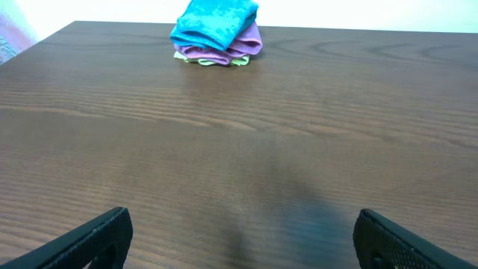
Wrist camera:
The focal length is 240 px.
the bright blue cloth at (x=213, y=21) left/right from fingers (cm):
4 left
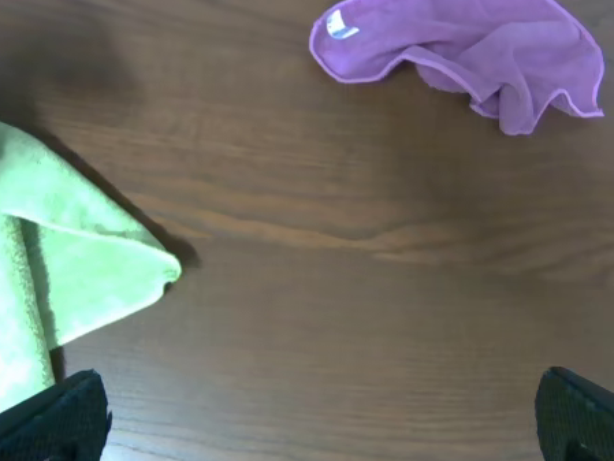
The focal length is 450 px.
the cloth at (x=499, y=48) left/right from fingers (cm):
16 right
